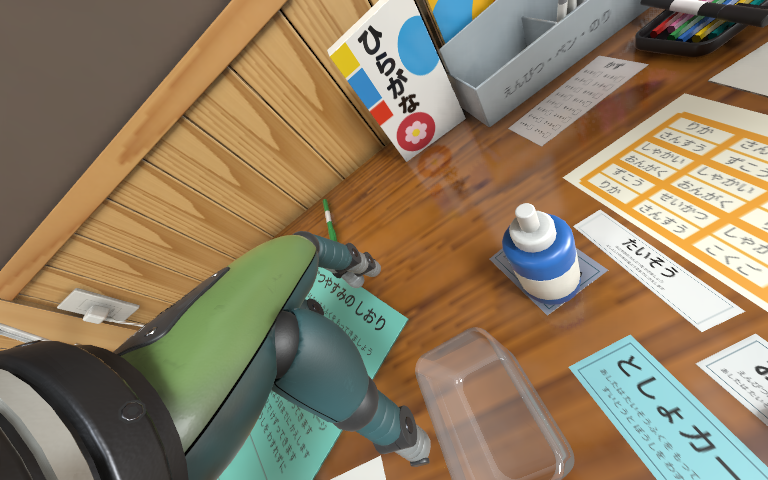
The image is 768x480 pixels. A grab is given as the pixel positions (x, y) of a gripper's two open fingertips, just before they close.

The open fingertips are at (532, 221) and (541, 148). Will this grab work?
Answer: No

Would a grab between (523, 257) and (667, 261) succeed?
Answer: No

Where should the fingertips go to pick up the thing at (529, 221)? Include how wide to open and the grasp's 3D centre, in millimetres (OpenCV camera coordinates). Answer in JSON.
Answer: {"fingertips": [[484, 237], [596, 236]], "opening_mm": 66, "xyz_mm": [101, -2, 184]}

